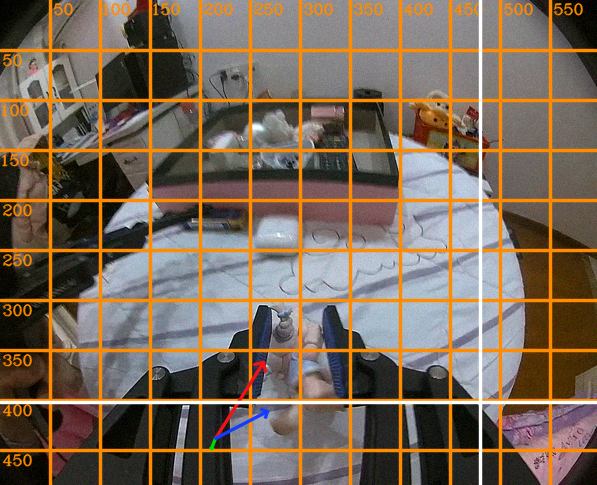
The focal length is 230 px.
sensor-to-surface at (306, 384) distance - 9.3 centimetres.
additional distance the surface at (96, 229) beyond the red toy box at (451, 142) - 58.5 centimetres.
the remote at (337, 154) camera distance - 27.5 centimetres.
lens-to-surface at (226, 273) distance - 20.2 centimetres.
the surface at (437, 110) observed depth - 64.7 centimetres.
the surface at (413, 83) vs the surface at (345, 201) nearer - The surface at (345, 201).
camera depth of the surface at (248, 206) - 23.3 centimetres.
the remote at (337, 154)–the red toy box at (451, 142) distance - 80.2 centimetres.
